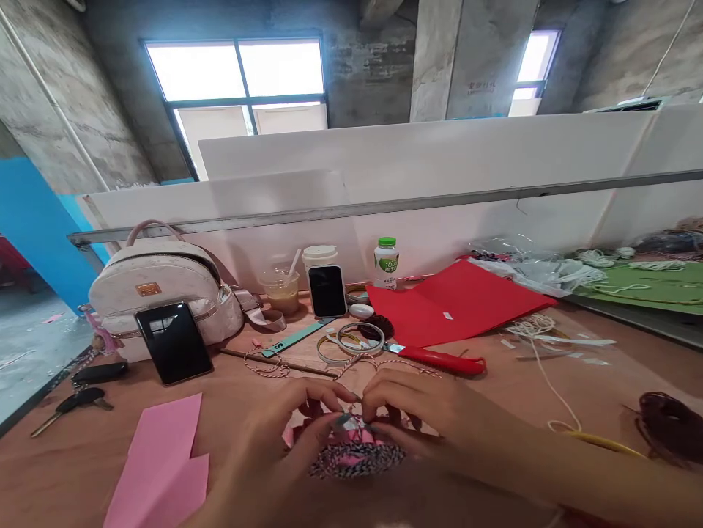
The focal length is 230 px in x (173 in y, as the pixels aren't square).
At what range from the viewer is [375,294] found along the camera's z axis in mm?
628

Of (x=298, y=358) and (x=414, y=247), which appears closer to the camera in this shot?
(x=298, y=358)

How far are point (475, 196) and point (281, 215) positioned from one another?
1.655ft

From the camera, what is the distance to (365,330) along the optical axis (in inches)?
18.68

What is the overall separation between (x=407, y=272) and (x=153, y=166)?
3.87m

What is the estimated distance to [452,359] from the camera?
0.40 meters

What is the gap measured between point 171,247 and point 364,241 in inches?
18.37

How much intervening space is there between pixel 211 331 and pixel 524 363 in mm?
527

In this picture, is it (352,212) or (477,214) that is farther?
(477,214)

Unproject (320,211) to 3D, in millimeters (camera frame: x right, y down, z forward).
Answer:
(-72, -158, 522)

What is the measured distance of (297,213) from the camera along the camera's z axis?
1.686ft

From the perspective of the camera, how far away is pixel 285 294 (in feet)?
1.67

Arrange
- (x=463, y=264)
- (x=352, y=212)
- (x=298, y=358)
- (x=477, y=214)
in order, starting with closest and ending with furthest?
(x=298, y=358) < (x=352, y=212) < (x=463, y=264) < (x=477, y=214)

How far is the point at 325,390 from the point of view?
195mm

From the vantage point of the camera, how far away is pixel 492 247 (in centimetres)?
73.2

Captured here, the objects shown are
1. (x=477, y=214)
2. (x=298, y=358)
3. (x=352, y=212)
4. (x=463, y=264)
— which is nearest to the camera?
(x=298, y=358)

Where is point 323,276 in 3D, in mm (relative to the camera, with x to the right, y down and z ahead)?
(-108, 62, 856)

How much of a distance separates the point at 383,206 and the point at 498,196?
344 mm

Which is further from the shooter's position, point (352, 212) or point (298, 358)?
point (352, 212)

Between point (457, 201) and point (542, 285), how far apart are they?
317 mm

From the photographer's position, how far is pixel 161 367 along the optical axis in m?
0.33

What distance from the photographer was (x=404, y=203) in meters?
0.57

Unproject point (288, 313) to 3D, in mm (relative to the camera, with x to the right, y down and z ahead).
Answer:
(-150, 155, 532)
